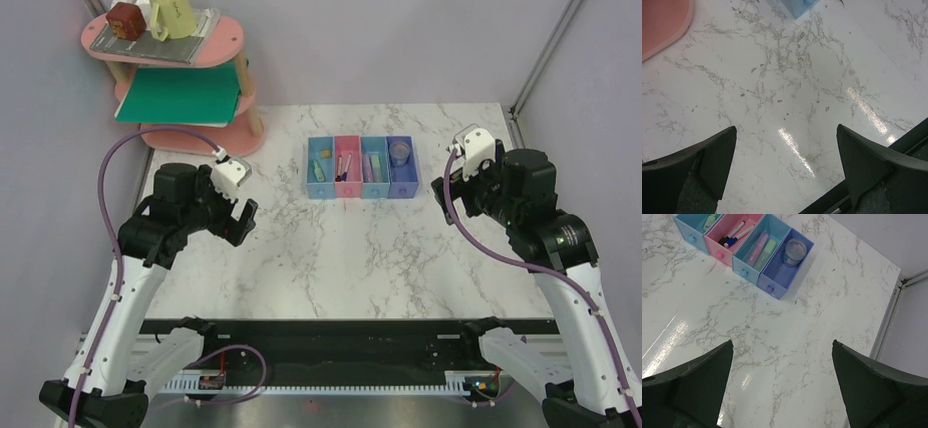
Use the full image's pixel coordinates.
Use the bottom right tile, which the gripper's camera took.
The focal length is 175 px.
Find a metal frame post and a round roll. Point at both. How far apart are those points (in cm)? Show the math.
Metal frame post: pixel (892, 316), depth ≈ 60.9 cm
Round roll: pixel (793, 249), depth ≈ 46.8 cm
Offset across the image ≈ 39.6 cm
Depth offset = 60.9 - 46.8 = 14.1 cm
Distance = √(offset across the image² + depth offset²) = √(39.6² + 14.1²) = 42.0 cm
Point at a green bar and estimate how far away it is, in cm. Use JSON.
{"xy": [767, 248], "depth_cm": 48.4}
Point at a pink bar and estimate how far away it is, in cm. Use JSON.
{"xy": [757, 245], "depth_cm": 47.9}
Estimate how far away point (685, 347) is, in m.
0.403
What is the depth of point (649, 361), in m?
0.380
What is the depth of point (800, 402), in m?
0.447
